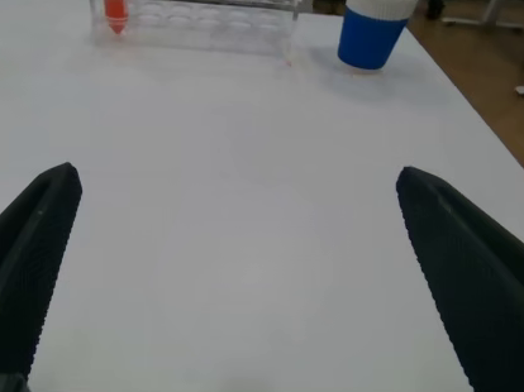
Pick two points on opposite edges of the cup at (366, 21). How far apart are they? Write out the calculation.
Actual size ≈ 6.4 cm
Endpoints: (344, 18), (403, 28)
Size in pixels = √((403 − 344)² + (28 − 18)²) = 60 px
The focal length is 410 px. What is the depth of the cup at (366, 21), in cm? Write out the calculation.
Depth = focal length × actual size / size in pixels = 410 × 6.4 / 60 = 43.7 cm
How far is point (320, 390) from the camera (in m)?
0.222
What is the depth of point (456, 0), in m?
3.088
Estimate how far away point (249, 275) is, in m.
0.273
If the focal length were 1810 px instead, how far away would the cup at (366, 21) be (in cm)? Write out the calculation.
Depth = focal length × actual size / size in pixels = 1810 × 6.4 / 60 = 193.1 cm
